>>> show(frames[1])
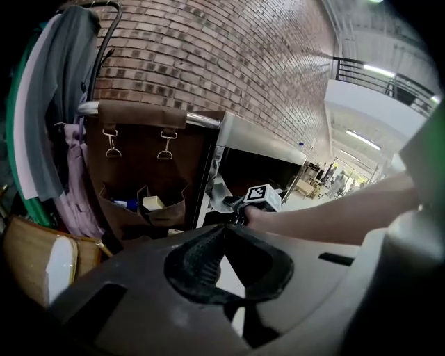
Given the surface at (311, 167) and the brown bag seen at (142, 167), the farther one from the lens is the surface at (311, 167).
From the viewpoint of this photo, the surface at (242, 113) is 81 cm away.
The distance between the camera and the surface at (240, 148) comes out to 28 cm.
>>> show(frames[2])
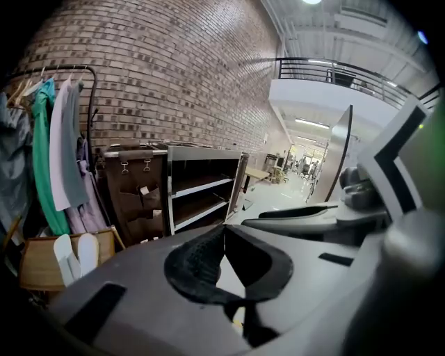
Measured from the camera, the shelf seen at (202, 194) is 130 cm away.
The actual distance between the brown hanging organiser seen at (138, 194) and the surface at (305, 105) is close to 345 cm.
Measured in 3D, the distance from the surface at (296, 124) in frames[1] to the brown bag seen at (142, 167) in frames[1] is 189 cm.
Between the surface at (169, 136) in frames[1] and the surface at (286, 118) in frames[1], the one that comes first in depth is the surface at (169, 136) in frames[1].
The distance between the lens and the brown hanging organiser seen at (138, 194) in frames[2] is 43 cm.
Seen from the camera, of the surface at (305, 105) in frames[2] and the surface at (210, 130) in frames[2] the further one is the surface at (305, 105) in frames[2].
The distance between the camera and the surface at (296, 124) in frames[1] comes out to 132 cm.
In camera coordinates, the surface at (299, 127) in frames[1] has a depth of 141 cm.
